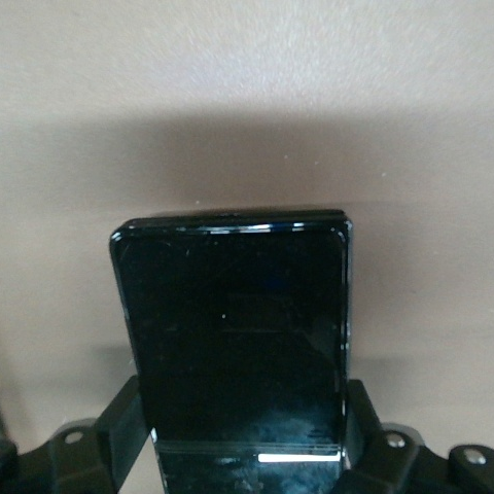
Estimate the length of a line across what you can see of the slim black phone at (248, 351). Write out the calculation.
Physical size ≈ 7.1 cm
Edges: (133, 351), (348, 351)
Apparent size = 348 - 133 = 215 px
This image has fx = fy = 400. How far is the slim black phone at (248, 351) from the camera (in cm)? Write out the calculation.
Distance from the camera = focal length × physical size / apparent size = 400 × 7.1 / 215 = 13.2 cm
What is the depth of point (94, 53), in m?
0.12
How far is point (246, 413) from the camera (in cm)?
13.7
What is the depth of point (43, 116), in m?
0.13
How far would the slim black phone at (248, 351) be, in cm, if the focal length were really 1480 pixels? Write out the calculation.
Distance from the camera = focal length × physical size / apparent size = 1480 × 7.1 / 215 = 48.9 cm
